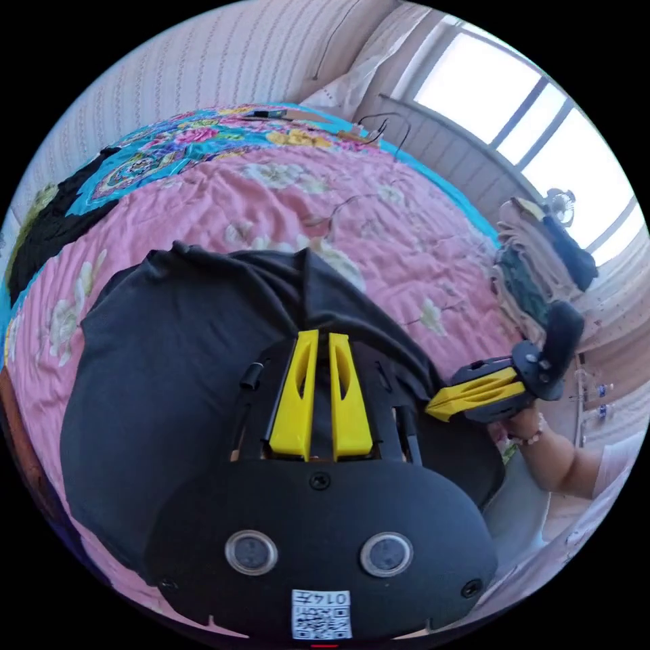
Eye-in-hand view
the surface at column 234, row 368 camera range:
16 cm.
lens-to-surface at column 439, row 233 distance:
38 cm.
direct distance the surface at column 307, row 315–the surface at column 497, row 328:
40 cm.
depth of the surface at column 497, row 328:
31 cm.
range offset the surface at column 284, row 214 behind the surface at column 443, row 408:
7 cm.
the surface at column 439, row 233 to the surface at column 404, row 359 dist:
37 cm.
d(the surface at column 234, row 368, the surface at column 443, row 408):
21 cm.
depth to the surface at column 404, row 359:
19 cm.
